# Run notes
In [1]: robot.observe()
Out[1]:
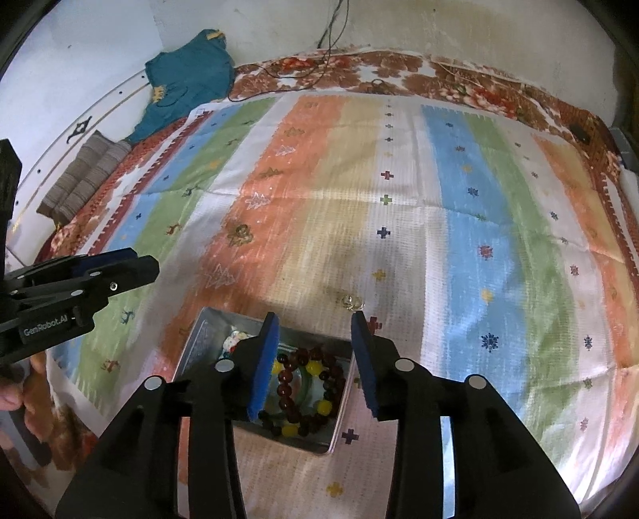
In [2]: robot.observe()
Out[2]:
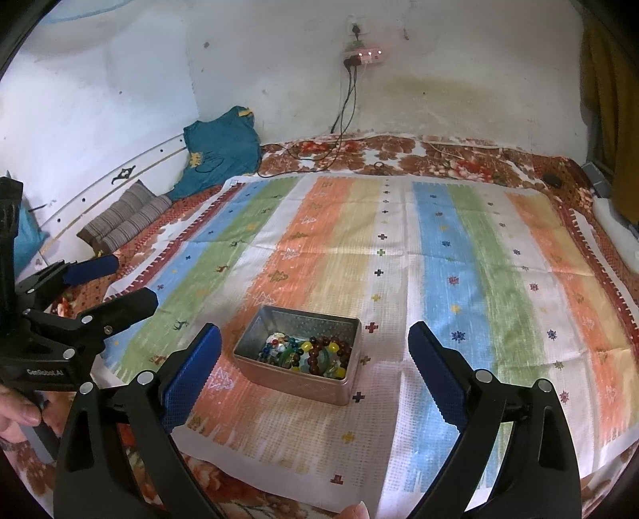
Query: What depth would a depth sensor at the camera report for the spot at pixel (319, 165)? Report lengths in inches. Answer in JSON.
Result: {"result_in": 35.8}
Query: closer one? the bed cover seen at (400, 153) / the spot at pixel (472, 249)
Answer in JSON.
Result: {"result": "spot at pixel (472, 249)"}
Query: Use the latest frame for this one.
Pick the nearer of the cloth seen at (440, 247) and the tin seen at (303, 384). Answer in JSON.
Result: {"result": "tin"}
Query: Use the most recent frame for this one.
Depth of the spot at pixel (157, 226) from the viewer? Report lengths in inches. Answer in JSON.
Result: {"result_in": 29.3}
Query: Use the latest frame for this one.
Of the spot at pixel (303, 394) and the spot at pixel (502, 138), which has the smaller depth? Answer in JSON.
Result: {"result": "spot at pixel (303, 394)"}
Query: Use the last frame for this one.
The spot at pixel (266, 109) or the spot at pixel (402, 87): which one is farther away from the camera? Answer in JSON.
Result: {"result": "spot at pixel (266, 109)"}
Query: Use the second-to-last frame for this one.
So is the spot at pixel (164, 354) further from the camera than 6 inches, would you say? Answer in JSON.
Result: {"result": true}
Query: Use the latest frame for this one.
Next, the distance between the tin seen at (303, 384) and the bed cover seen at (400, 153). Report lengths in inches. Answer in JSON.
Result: {"result_in": 35.5}
